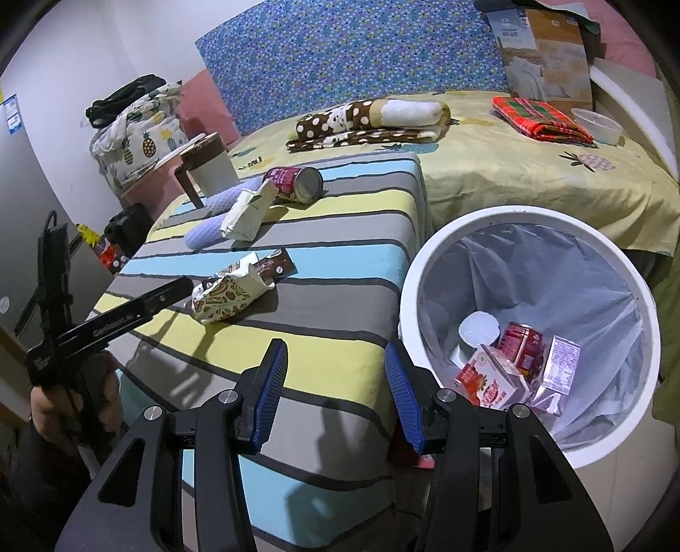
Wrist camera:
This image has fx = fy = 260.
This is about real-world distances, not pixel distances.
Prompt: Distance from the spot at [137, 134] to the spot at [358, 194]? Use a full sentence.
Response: Taking depth into account, the spot at [358, 194] and the spot at [137, 134] are 47.5 inches apart.

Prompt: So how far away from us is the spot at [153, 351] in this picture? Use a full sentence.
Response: In camera coordinates, the spot at [153, 351] has a depth of 9.3 inches.

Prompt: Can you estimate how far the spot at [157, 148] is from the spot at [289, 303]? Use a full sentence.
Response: The segment joining the spot at [289, 303] and the spot at [157, 148] has a length of 48.9 inches.

